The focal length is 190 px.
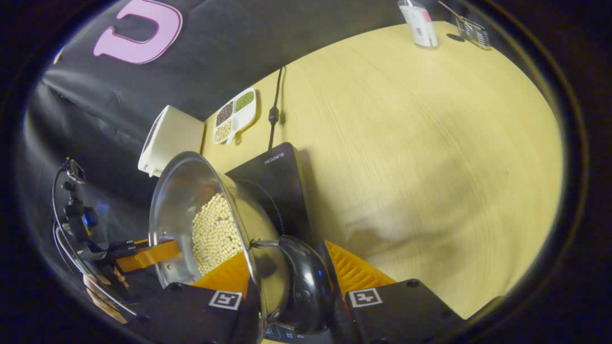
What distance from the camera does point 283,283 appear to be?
0.346ft

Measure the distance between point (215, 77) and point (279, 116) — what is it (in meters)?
0.277

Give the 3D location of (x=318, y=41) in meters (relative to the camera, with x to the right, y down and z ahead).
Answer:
(0.044, -0.410, 0.384)

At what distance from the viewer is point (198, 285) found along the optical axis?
66 mm

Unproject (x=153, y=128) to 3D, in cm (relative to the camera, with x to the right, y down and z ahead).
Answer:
(-50.2, -16.7, 43.0)

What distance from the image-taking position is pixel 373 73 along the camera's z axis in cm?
29.6

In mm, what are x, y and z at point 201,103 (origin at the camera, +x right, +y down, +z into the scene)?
(-345, -260, 495)

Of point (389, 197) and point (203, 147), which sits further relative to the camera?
point (203, 147)

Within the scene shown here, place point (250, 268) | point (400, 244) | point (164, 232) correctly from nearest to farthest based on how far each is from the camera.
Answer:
1. point (250, 268)
2. point (400, 244)
3. point (164, 232)

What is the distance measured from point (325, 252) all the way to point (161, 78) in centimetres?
62.1

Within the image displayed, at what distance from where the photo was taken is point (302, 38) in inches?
14.34

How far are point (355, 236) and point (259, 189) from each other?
0.509ft

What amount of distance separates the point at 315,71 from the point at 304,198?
0.350m

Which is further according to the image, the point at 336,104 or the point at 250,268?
the point at 336,104

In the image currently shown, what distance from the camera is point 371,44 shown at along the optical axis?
1.078 ft

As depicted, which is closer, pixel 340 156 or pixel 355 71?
pixel 340 156

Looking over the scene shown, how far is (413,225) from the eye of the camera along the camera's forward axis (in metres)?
0.188

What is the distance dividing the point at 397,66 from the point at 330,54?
0.189 meters

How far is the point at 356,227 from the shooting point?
0.225 m

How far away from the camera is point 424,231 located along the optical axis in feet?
0.586

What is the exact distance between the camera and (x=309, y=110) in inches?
13.34

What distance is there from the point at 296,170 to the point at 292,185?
2.3 centimetres

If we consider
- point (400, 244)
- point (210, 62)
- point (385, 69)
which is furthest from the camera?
point (210, 62)
